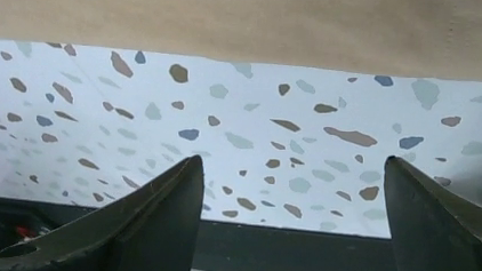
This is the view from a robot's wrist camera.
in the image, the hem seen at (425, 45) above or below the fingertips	above
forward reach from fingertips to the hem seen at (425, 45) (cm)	6.6
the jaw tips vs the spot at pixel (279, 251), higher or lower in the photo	higher
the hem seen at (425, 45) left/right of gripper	right
